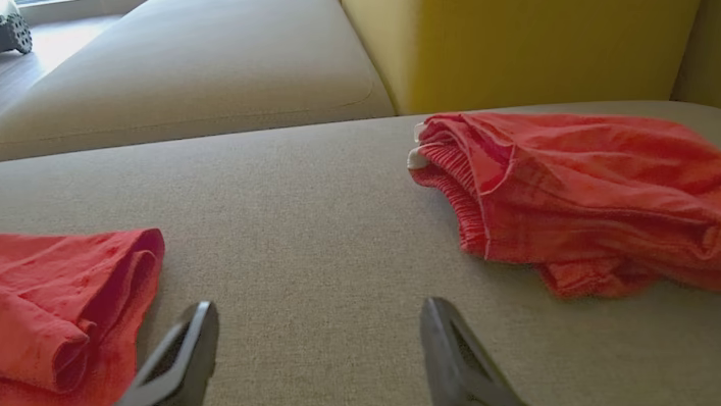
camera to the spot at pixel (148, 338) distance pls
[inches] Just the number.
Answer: 8.5
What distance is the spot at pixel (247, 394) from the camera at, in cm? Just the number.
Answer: 19.4
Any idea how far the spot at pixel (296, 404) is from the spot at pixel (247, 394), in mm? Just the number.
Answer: 21
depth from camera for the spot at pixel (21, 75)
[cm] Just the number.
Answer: 230.2
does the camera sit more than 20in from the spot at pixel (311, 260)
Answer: No.
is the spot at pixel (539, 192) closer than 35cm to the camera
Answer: Yes.
